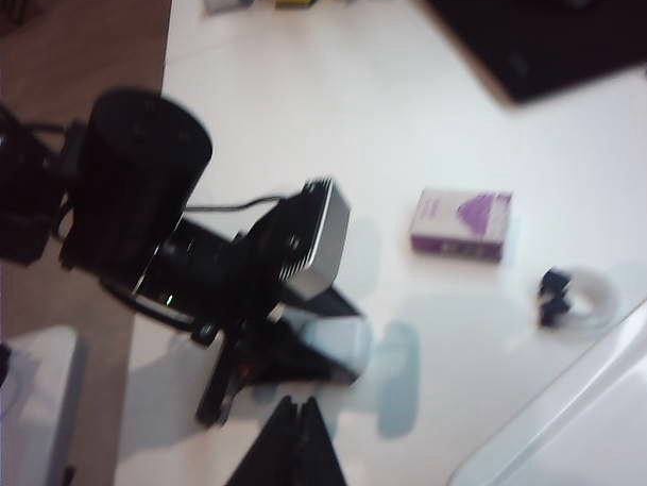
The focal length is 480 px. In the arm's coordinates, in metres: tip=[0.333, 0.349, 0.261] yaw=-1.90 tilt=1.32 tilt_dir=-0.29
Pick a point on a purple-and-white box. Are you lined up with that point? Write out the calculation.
Purple-and-white box: at (461, 222)
Where the gripper would land if lowered vertically: below the image
Offset right in the image ≈ 0.066 m
Offset up in the image ≈ 0.237 m
Image right, in the arm's axes = (cos(yaw), sin(yaw)) = (cos(-1.90), sin(-1.90)) = (-0.323, -0.946)
Image up, in the arm's axes = (-sin(yaw), cos(yaw)) = (0.946, -0.323)
Move = offset right × image right + offset up × image up = 0.066 × (-0.323, -0.946) + 0.237 × (0.946, -0.323) = (0.203, -0.139) m
New position = tip + move = (0.333, 0.349) + (0.203, -0.139) = (0.536, 0.210) m
Distance to move = √(0.203² + (-0.139)²) = 0.246 m
Lined up (within 0.02 m)? 0.246 ≥ 0.02, so no
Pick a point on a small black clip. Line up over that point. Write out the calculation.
Small black clip: at (554, 291)
Where the gripper would land if lowered vertically: below the image
Offset right in the image ≈ 0.120 m
Offset up in the image ≈ 0.171 m
Image right, in the arm's axes = (cos(yaw), sin(yaw)) = (cos(-1.90), sin(-1.90)) = (-0.323, -0.946)
Image up, in the arm's axes = (-sin(yaw), cos(yaw)) = (0.946, -0.323)
Move = offset right × image right + offset up × image up = 0.120 × (-0.323, -0.946) + 0.171 × (0.946, -0.323) = (0.123, -0.169) m
New position = tip + move = (0.333, 0.349) + (0.123, -0.169) = (0.456, 0.180) m
Distance to move = √(0.123² + (-0.169)²) = 0.209 m
Lined up before moving (within 0.02 m)? 0.209 ≥ 0.02, so no
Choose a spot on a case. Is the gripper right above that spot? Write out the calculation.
Case: at (343, 346)
Where the gripper would land if lowered vertically: below the image
Offset right in the image ≈ -0.032 m
Offset up in the image ≈ 0.144 m
Image right, in the arm's axes = (cos(yaw), sin(yaw)) = (cos(-1.90), sin(-1.90)) = (-0.323, -0.946)
Image up, in the arm's axes = (-sin(yaw), cos(yaw)) = (0.946, -0.323)
Move = offset right × image right + offset up × image up = -0.032 × (-0.323, -0.946) + 0.144 × (0.946, -0.323) = (0.147, -0.016) m
New position = tip + move = (0.333, 0.349) + (0.147, -0.016) = (0.480, 0.333) m
Distance to move = √(0.147² + (-0.016)²) = 0.148 m
Lined up (within 0.02 m)? 0.148 ≥ 0.02, so no
